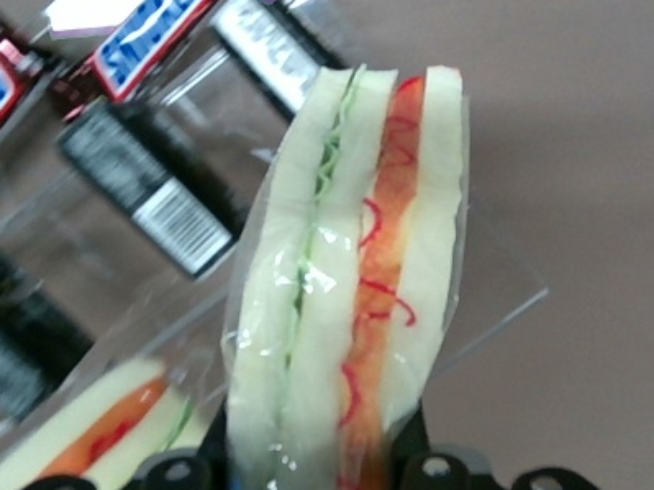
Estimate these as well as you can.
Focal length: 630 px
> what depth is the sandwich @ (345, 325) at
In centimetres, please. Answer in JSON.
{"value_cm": 13.2}
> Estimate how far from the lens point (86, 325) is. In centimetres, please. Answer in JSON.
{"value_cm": 40.6}
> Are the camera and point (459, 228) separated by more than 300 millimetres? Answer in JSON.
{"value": false}
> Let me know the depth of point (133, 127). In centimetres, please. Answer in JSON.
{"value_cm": 24.3}
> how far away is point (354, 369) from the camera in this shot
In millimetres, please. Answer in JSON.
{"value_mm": 129}
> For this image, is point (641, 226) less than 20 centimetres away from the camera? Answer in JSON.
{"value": false}
